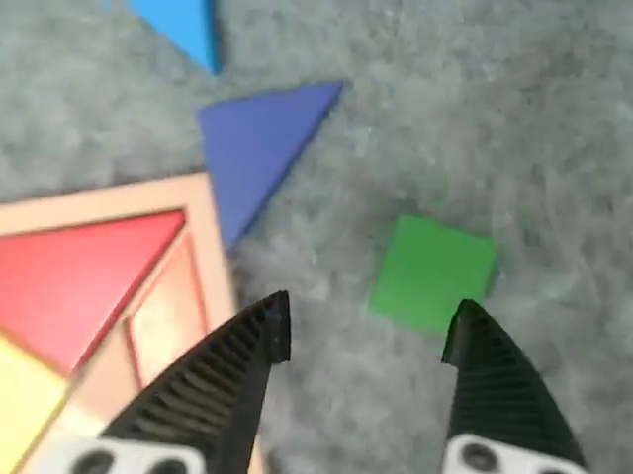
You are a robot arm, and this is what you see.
How far apart are the point at (275,450) and the point at (154,173) in real space, point to point? 11.0 centimetres
The point at (130,47): less than 8 centimetres from camera? Write 1 for yes and 0 for no. 0
Between the point at (71,201) and the point at (394,227), how far is it? 10.9 centimetres
camera to the point at (275,450) distance pls 16.8 centimetres
